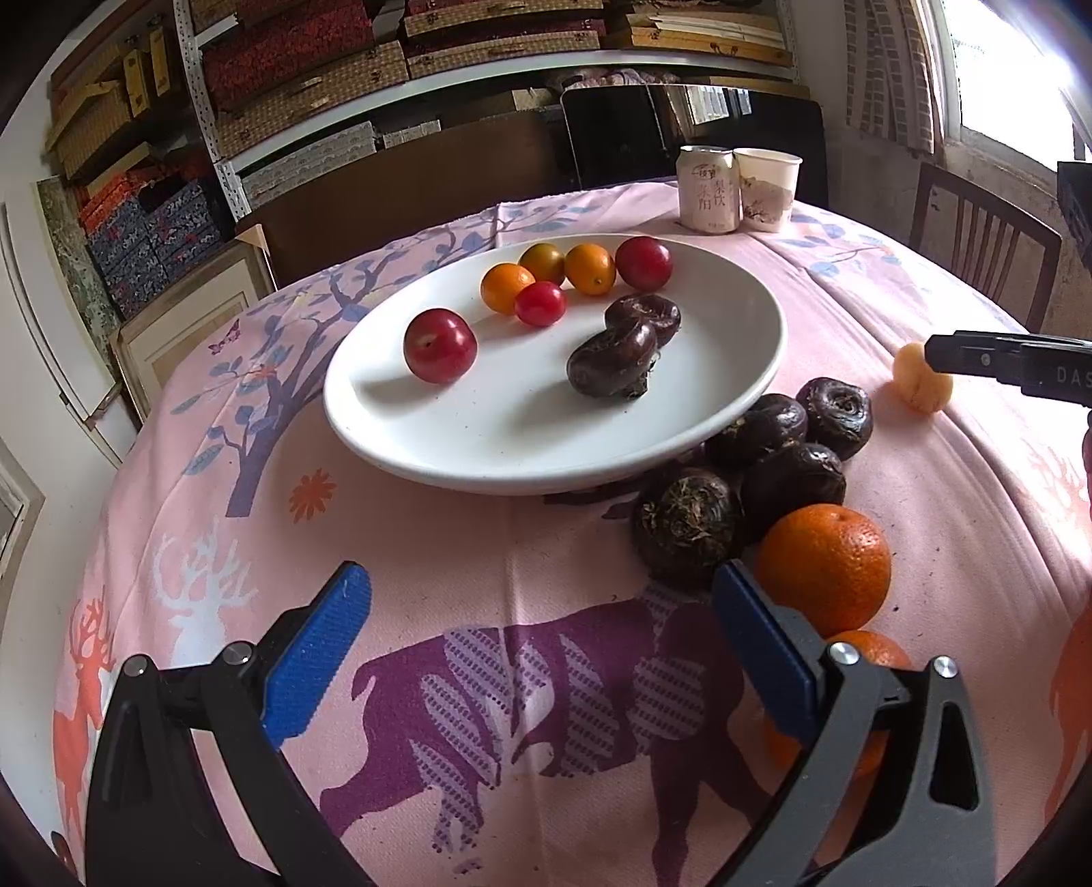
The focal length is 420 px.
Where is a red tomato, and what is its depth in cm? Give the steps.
Location: (437, 343)
Edge pixels: (412, 372), (464, 320)
Size in pixels = sqrt((464 - 412)^2 + (372 - 320)^2) = 74 px
Physical size: about 3.9 cm
Distance from the camera = focal length * physical size / size in pixels = 420 * 3.9 / 74 = 22.1 cm
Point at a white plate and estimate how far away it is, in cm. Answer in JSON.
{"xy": [510, 429], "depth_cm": 19.5}
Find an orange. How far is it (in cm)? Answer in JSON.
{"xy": [589, 266], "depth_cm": 25.6}
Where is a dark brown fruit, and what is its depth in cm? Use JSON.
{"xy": [839, 408], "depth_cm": 15.2}
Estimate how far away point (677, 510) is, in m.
0.133
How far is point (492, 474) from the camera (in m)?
0.133
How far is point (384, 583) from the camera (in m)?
0.158
